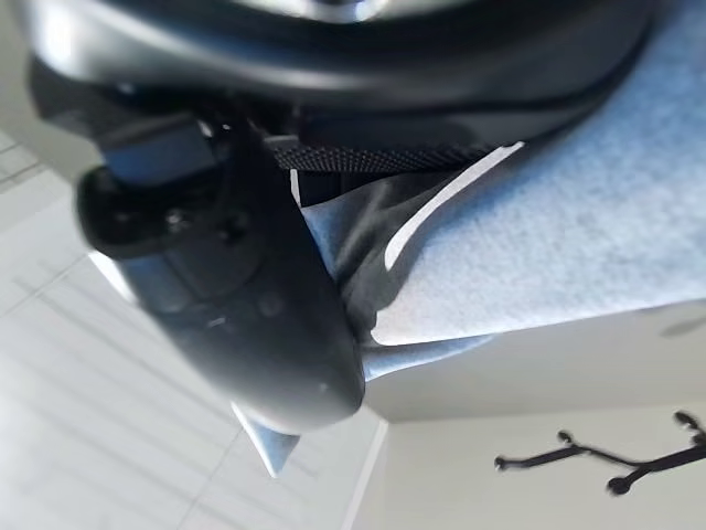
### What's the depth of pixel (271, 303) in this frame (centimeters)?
About 6.8 centimeters

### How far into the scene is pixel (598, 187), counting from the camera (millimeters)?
About 61 millimeters

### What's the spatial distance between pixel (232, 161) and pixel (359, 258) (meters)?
About 0.055 meters

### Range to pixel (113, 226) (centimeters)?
About 5.5 centimeters

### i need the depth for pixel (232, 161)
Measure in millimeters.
About 56 millimeters

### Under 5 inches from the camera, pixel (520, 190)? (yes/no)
Yes

